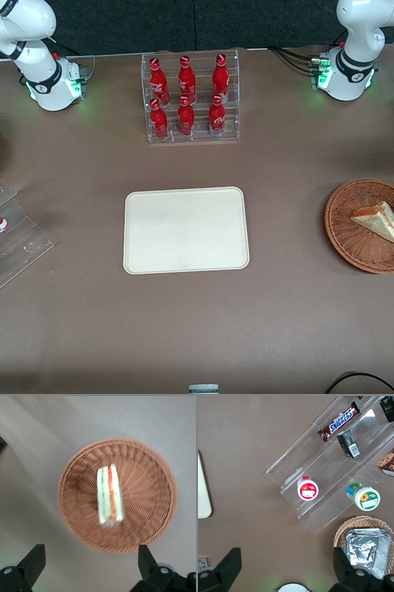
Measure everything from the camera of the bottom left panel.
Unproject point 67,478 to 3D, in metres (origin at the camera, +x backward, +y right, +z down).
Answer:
(-0.398, -0.076, -0.038)

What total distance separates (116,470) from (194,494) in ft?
0.74

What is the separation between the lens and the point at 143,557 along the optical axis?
12.5cm

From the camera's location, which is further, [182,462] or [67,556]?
[67,556]

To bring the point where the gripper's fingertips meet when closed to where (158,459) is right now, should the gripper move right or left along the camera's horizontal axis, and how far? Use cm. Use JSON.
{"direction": "right", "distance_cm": 14.1}

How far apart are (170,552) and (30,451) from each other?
0.50 m

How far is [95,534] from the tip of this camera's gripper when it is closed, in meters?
0.28

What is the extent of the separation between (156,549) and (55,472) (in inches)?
14.51

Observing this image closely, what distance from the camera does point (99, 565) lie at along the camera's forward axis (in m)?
0.49

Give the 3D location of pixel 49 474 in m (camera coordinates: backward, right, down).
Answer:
(-0.453, -0.137, -0.053)

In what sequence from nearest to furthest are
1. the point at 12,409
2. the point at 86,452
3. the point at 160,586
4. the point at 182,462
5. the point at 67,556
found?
the point at 160,586, the point at 86,452, the point at 182,462, the point at 12,409, the point at 67,556

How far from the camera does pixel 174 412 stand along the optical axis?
0.38 m

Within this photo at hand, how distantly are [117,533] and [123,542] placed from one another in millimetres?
30

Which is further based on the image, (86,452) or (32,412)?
(32,412)

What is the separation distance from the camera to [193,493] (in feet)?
1.35

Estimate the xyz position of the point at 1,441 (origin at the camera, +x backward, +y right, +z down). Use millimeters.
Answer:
(-429, -254, -139)

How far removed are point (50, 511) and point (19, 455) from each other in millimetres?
181

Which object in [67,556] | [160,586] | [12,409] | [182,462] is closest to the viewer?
[160,586]

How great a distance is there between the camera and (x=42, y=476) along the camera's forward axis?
1.496 ft

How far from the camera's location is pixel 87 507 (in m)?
0.44

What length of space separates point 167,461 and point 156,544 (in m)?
0.24

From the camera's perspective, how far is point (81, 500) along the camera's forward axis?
1.453ft

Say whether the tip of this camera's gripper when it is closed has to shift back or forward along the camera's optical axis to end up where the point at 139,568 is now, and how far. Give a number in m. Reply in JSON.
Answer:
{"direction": "back", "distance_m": 0.026}

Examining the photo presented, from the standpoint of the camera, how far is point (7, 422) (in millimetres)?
437

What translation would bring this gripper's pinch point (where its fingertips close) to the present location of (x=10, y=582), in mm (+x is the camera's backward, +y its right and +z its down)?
(70, -46, -3)

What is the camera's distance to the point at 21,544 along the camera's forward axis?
512 mm

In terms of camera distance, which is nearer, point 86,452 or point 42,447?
point 86,452
